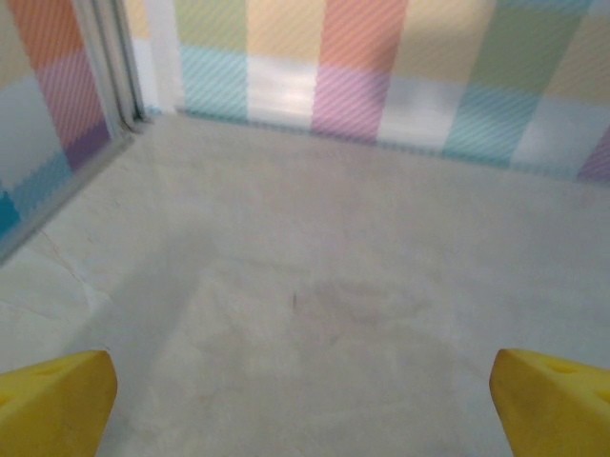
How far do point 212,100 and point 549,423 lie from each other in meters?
0.50

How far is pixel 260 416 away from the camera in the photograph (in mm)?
215

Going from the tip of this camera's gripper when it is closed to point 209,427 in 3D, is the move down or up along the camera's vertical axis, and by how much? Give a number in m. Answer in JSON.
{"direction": "down", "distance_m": 0.076}

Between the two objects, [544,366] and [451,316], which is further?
[451,316]

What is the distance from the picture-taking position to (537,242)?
35.3 centimetres

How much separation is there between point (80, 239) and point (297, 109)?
30.0 centimetres

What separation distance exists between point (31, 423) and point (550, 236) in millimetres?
416

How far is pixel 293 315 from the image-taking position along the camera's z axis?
26.9 cm

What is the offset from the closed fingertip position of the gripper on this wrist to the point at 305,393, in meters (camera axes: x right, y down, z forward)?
(0.003, 0.065, 0.134)

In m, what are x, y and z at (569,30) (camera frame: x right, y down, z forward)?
(0.278, -0.205, 0.382)

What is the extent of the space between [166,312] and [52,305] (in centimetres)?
7.8

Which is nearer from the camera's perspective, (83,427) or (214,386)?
(83,427)

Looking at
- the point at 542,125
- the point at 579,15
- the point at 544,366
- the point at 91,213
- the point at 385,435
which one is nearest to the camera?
the point at 544,366

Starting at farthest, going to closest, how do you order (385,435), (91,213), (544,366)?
(91,213) → (385,435) → (544,366)

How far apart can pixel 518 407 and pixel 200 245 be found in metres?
0.27

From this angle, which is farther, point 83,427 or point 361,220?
point 361,220

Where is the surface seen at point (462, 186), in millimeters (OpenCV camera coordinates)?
(182, -49, 416)

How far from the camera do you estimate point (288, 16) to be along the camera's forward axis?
0.42m

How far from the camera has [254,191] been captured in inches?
14.72

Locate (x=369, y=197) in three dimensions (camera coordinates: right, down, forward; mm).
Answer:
(71, -33, 383)

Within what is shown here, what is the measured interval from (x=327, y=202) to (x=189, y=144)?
0.596 feet

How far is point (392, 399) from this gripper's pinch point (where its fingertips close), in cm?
16.3

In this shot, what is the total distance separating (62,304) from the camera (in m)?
0.26

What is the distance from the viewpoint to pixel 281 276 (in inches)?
11.62

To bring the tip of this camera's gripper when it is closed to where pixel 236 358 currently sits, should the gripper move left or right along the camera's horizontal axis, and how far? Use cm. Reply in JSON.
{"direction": "left", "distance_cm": 4.1}

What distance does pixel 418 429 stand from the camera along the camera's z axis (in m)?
0.22

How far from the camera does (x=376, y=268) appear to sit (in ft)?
1.02
